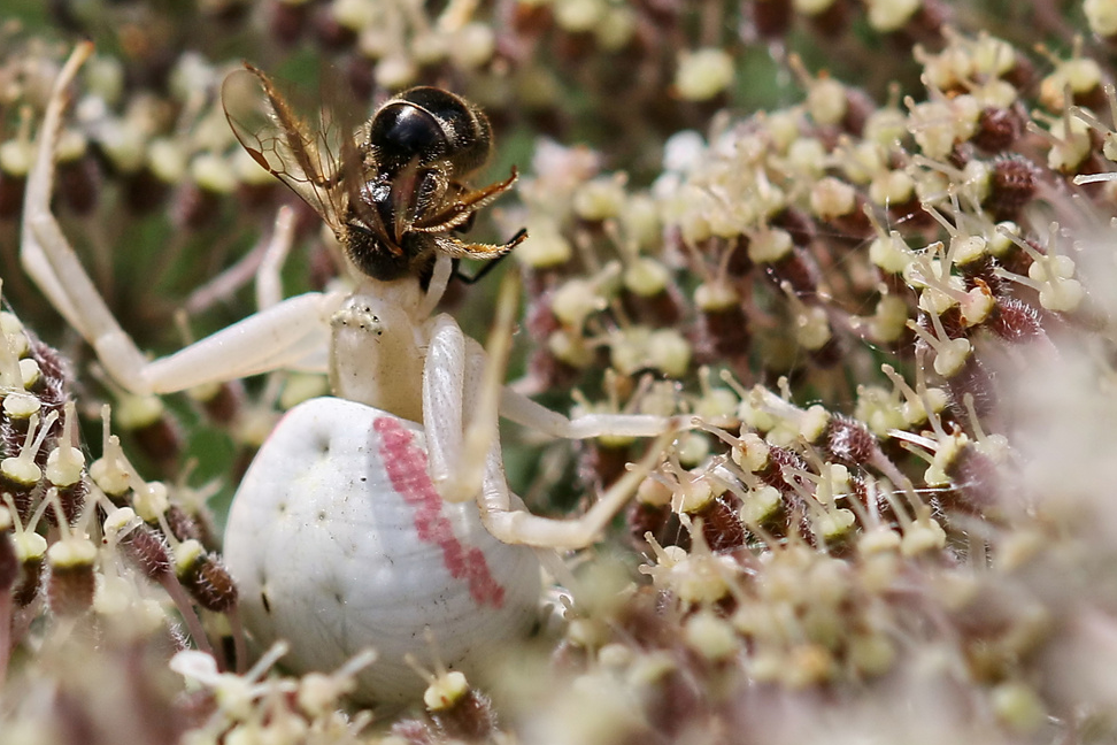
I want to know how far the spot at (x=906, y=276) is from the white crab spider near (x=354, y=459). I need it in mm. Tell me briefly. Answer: approx 12 mm
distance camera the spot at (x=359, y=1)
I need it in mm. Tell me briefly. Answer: Maybe 68 mm.
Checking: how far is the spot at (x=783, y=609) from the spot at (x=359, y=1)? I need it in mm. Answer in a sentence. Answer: My estimate is 25 mm.
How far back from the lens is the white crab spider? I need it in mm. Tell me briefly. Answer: Depth: 54 mm.
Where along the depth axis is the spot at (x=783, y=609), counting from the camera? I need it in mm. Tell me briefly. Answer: 48 mm, roughly.
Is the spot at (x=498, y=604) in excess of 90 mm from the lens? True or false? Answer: False.
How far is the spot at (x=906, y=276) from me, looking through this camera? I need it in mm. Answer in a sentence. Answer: I'd estimate 56 mm.
